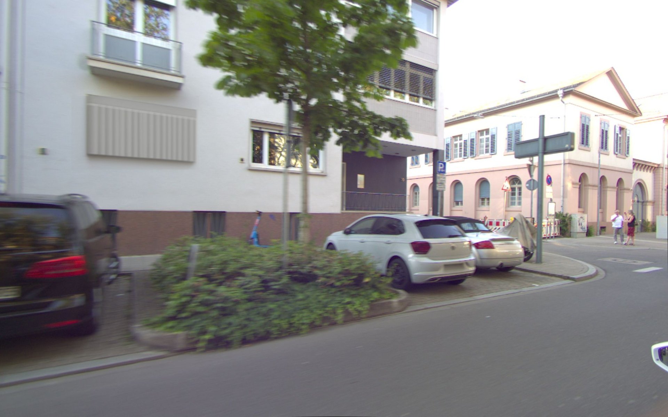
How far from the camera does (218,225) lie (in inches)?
414

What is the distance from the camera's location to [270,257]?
5380 mm

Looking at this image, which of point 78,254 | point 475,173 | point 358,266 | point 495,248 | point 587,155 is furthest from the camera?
point 475,173

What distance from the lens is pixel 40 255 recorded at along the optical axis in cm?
338

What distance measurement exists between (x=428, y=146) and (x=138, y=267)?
483 inches

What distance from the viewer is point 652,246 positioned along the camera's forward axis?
15.5m

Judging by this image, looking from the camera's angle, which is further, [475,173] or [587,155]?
[475,173]

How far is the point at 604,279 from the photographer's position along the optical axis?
788 cm

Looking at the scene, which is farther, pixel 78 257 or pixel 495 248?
pixel 495 248

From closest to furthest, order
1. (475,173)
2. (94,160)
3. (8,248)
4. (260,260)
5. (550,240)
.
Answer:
1. (8,248)
2. (260,260)
3. (94,160)
4. (550,240)
5. (475,173)

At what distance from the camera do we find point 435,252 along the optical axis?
6279mm

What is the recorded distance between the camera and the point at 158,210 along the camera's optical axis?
9537mm

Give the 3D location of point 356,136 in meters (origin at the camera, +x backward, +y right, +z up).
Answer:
(-7.14, 0.41, 1.50)

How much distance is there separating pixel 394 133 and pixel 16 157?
8766 mm

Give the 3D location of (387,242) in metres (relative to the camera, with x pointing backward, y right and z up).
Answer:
(-6.79, 1.00, -0.60)

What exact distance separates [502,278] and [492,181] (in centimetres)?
1959

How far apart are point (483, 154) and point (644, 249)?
13660 millimetres

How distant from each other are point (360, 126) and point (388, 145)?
9.04 meters

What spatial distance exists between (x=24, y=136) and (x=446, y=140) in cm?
2707

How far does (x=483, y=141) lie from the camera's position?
3101cm

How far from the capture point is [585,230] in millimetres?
22258

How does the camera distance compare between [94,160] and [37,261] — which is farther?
[94,160]

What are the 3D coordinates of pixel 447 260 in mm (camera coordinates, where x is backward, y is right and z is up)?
(-6352, 2055, -890)
